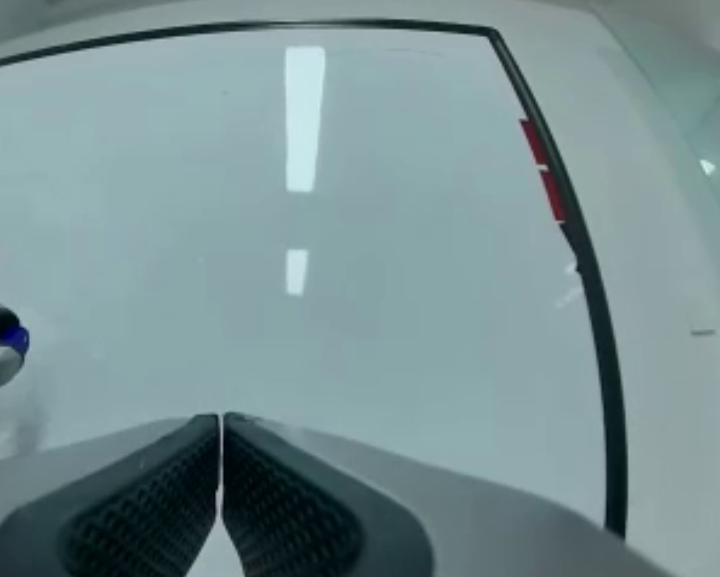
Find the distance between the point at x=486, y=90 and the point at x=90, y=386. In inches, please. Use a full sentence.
The point at x=486, y=90 and the point at x=90, y=386 are 18 in apart.
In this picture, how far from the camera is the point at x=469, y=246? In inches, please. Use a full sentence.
The estimated depth of the point at x=469, y=246 from the camera is 12 in.
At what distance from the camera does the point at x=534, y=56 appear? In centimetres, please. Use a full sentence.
From the lens, the point at x=534, y=56 is about 92 cm away.
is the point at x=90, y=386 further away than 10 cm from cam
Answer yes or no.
Yes
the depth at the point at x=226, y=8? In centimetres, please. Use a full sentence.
From the viewpoint of this photo, the point at x=226, y=8 is 90 cm away.
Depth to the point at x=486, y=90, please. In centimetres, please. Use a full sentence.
The point at x=486, y=90 sits 38 cm from the camera.
